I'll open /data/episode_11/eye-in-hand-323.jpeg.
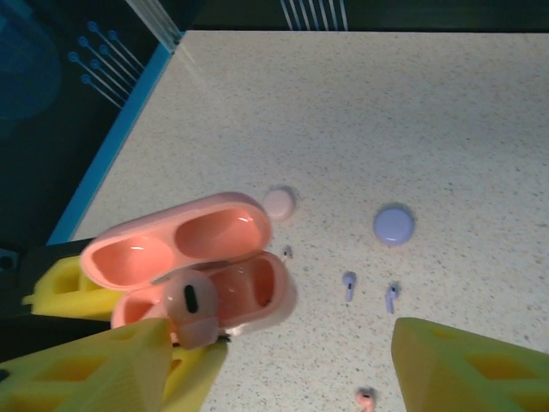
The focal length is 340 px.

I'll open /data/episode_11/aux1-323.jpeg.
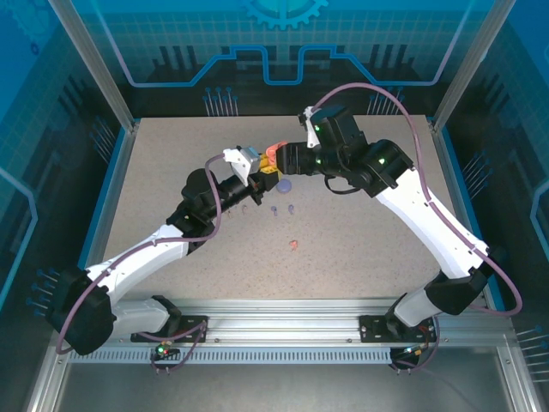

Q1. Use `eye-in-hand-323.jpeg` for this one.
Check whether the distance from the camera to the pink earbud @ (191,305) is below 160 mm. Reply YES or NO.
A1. YES

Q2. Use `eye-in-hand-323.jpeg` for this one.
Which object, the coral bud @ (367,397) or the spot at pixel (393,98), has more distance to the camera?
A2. the spot at pixel (393,98)

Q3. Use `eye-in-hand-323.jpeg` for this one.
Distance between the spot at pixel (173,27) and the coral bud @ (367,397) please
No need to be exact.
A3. approx. 823 mm

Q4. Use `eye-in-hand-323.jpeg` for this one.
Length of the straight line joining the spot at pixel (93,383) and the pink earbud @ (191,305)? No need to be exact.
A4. approx. 44 mm

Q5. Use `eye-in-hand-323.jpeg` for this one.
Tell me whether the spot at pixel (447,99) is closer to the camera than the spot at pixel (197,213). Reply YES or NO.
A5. NO

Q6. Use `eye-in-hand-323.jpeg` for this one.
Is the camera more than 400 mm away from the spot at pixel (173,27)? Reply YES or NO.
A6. YES

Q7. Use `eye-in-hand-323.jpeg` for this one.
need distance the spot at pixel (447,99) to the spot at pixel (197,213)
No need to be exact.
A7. approx. 495 mm

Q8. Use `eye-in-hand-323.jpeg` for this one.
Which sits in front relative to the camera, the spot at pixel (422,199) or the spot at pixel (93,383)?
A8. the spot at pixel (93,383)

